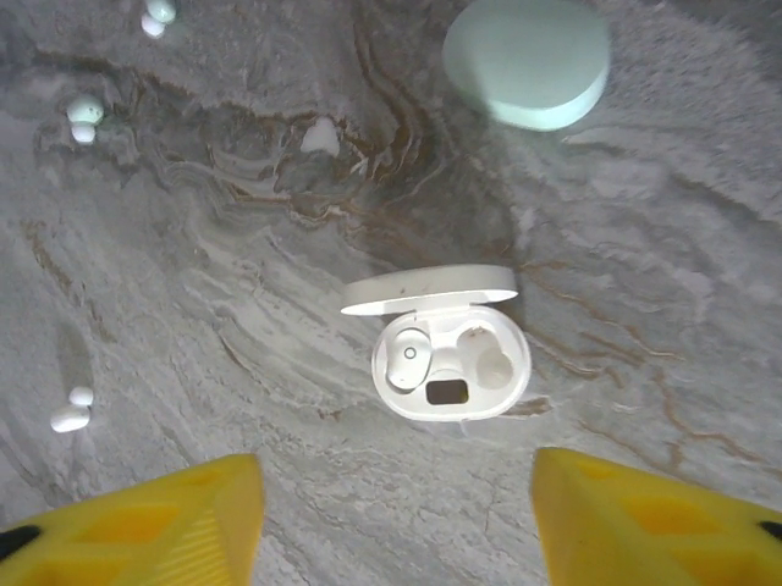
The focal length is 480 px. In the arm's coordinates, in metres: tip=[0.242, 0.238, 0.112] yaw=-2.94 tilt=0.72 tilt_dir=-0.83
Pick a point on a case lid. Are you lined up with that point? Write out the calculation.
Case lid: pixel (455, 286)
Going straight down, the gripper lands at: (501, 422)
Gap right in the picture ≈ -0.001 m
Gap up in the picture ≈ 0.045 m
Picture right, in the arm's axes = (cos(yaw), sin(yaw)) = (cos(-2.94), sin(-2.94)) = (-0.980, -0.200)
Picture up, in the arm's axes = (-sin(yaw), cos(yaw)) = (0.200, -0.980)
Move = gap right * picture right + gap up * picture up = -0.001 * (-0.980, -0.200) + 0.045 * (0.200, -0.980) = (0.010, -0.044) m
Goal = tip + move = (0.242, 0.238) + (0.010, -0.044) = (0.252, 0.194) m
Distance to move = sqrt(0.010^2 + (-0.044)^2) = 0.045 m
Lined up (within 0.02 m)? 0.045 >= 0.02, so no
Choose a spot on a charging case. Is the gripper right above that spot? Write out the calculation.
Charging case: pixel (479, 371)
Going straight down, the gripper lands at: (501, 422)
Gap right in the picture ≈ -0.003 m
Gap up in the picture ≈ 0.019 m
Picture right, in the arm's axes = (cos(yaw), sin(yaw)) = (cos(-2.94), sin(-2.94)) = (-0.980, -0.200)
Picture up, in the arm's axes = (-sin(yaw), cos(yaw)) = (0.200, -0.980)
Move = gap right * picture right + gap up * picture up = -0.003 * (-0.980, -0.200) + 0.019 * (0.200, -0.980) = (0.007, -0.018) m
Goal = tip + move = (0.242, 0.238) + (0.007, -0.018) = (0.249, 0.220) m
Distance to move = sqrt(0.007^2 + (-0.018)^2) = 0.019 m
Lined up (within 0.02 m)? 0.019 < 0.02, so yes
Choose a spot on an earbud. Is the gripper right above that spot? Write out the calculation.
Earbud: pixel (411, 347)
Going straight down, the gripper lands at: (501, 422)
Gap right in the picture ≈ -0.028 m
Gap up in the picture ≈ 0.028 m
Picture right, in the arm's axes = (cos(yaw), sin(yaw)) = (cos(-2.94), sin(-2.94)) = (-0.980, -0.200)
Picture up, in the arm's axes = (-sin(yaw), cos(yaw)) = (0.200, -0.980)
Move = gap right * picture right + gap up * picture up = -0.028 * (-0.980, -0.200) + 0.028 * (0.200, -0.980) = (0.033, -0.022) m
Goal = tip + move = (0.242, 0.238) + (0.033, -0.022) = (0.275, 0.216) m
Distance to move = sqrt(0.033^2 + (-0.022)^2) = 0.040 m
Lined up (within 0.02 m)? 0.040 >= 0.02, so no
